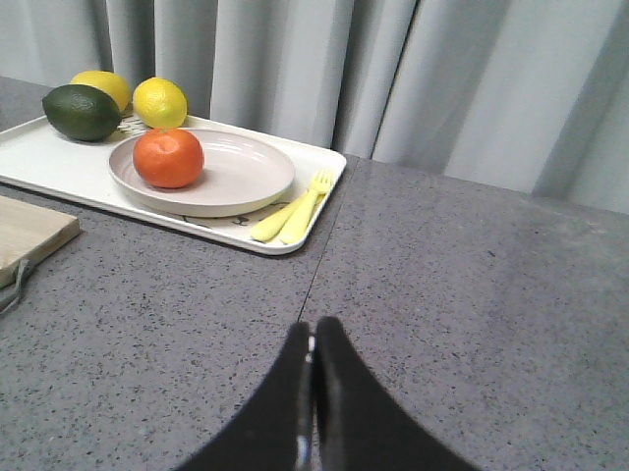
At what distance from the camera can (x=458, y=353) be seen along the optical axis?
1.200 ft

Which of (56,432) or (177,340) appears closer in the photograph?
(56,432)

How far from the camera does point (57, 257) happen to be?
0.402 m

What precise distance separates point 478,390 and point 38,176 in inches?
18.85

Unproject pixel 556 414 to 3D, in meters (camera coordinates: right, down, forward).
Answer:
(0.160, 0.127, 0.326)

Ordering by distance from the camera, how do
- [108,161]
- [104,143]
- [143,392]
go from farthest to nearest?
1. [104,143]
2. [108,161]
3. [143,392]

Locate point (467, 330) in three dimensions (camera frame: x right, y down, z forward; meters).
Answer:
(0.121, 0.085, 0.390)

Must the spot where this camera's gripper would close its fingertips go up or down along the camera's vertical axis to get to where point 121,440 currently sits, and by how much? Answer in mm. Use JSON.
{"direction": "down", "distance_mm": 88}

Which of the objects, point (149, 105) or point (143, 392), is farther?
point (149, 105)

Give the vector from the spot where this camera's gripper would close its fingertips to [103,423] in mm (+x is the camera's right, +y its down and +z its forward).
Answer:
(-123, 81, 160)

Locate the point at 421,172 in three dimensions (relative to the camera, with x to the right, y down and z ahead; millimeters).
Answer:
(145, -74, 676)

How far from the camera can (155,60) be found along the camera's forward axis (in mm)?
692

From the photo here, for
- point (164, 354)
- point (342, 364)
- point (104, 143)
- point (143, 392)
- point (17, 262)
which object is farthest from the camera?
point (104, 143)

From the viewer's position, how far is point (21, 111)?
0.683 meters

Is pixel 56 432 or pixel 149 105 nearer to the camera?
pixel 56 432

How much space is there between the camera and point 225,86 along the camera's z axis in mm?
683

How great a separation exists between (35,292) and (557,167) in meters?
0.602

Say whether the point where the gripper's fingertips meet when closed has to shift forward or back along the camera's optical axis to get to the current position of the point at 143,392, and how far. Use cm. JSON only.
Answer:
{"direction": "forward", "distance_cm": 17.9}

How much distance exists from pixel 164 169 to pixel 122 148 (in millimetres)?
87

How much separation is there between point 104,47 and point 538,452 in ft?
2.391

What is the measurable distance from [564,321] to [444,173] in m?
0.306

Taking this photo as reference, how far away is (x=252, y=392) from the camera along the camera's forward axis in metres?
0.306

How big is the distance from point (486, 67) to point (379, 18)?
0.145m

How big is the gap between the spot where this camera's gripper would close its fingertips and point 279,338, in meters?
0.242

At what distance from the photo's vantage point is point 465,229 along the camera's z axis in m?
0.543

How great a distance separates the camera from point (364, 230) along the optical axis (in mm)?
511

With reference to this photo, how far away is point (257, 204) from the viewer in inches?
19.11
